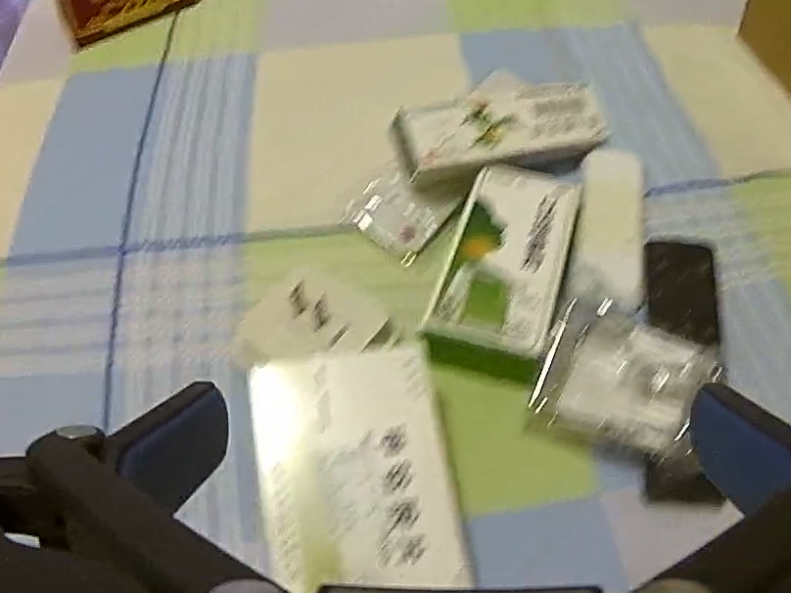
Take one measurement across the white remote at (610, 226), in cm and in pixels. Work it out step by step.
Physical size ≈ 3.6 cm
Endpoints: (578, 223), (643, 231)
Size in pixels = √((643 - 578)² + (231 - 223)²) = 65 px
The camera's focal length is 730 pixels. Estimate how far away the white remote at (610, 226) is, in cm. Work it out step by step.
Distance from the camera = focal length · physical size / size in pixels = 730 · 3.6 / 65 = 40.4 cm
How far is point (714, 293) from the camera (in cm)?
36.1
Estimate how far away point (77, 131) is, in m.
0.434
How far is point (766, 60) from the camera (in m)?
0.523
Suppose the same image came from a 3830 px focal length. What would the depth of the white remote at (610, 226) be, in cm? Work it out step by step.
Distance from the camera = focal length · physical size / size in pixels = 3830 · 3.6 / 65 = 212.1 cm
